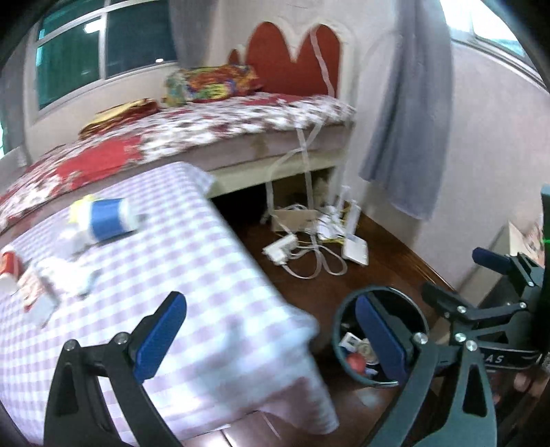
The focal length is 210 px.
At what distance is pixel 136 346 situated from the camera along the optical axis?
0.061m

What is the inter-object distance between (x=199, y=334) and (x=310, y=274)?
2.113ft

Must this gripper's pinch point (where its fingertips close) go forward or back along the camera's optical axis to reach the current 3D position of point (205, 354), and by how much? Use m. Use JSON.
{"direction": "forward", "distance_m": 0.027}

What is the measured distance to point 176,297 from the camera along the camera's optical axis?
10.0 centimetres

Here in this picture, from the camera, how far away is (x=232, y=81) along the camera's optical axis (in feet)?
3.570

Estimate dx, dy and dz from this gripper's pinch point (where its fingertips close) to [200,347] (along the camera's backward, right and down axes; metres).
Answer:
(-0.032, -0.061, 0.066)

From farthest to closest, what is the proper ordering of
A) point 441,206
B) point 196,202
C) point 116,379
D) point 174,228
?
point 441,206
point 196,202
point 174,228
point 116,379

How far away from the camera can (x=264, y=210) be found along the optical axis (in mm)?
1046

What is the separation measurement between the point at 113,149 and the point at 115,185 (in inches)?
4.94

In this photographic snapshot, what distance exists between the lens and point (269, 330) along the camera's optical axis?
0.177 meters

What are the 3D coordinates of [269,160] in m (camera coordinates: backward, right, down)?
(-0.704, 0.003, -0.259)

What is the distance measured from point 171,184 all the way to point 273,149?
40.6 cm

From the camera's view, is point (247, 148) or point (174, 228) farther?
point (247, 148)

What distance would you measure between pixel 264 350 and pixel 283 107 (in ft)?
2.416

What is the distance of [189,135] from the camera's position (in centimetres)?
50.6

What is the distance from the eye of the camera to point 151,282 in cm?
21.5

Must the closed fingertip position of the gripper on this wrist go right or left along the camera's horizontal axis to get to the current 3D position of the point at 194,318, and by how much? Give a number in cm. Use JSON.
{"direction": "left", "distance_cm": 7.2}

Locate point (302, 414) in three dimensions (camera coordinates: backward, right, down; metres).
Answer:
(-0.163, 0.036, 0.194)

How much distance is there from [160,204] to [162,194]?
0.129 feet

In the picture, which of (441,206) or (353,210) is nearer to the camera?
(441,206)

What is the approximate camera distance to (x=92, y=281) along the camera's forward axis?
210 mm

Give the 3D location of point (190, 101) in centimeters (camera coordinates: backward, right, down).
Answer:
(-107.2, -49.8, -84.4)

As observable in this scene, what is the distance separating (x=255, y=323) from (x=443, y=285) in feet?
2.859

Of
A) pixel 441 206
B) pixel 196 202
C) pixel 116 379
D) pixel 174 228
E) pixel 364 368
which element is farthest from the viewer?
pixel 441 206

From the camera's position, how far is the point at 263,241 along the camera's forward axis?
90.1cm

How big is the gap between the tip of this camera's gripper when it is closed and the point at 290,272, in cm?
63.9

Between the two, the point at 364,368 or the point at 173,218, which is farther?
the point at 364,368
